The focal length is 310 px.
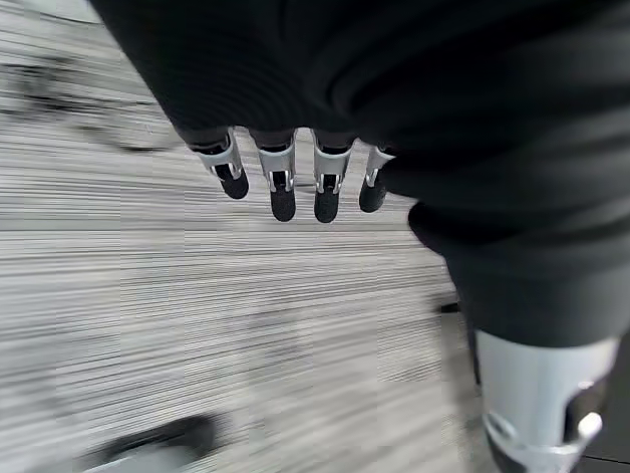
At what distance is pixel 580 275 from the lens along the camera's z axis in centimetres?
6.3

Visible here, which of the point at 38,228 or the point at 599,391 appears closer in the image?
the point at 599,391

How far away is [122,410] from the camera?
51.9 centimetres

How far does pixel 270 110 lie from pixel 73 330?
62.1 cm

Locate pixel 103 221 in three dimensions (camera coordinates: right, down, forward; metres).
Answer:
(-0.394, -0.027, 0.596)

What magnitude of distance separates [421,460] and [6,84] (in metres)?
1.195

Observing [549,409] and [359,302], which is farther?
[359,302]

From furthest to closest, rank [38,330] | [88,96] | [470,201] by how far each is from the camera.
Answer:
1. [88,96]
2. [38,330]
3. [470,201]

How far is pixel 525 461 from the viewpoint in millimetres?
99

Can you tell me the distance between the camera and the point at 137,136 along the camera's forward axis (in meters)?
0.673

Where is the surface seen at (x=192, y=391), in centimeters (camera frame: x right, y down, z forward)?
(-22.9, 28.9, 57.4)

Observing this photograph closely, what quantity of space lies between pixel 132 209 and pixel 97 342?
0.830ft

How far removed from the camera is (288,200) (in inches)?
6.43

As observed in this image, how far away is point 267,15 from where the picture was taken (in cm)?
5.8

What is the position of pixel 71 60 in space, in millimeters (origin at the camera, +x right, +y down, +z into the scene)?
(-488, -351, 655)

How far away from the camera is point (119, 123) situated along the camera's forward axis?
66.4 cm

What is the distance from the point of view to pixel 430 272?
97.4 cm

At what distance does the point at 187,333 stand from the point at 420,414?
0.628 metres

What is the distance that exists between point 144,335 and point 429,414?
28.65 inches

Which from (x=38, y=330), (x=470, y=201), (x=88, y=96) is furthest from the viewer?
(x=88, y=96)

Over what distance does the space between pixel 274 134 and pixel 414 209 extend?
0.170ft

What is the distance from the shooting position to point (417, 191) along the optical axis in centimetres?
7.2

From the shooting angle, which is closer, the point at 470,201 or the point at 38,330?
the point at 470,201
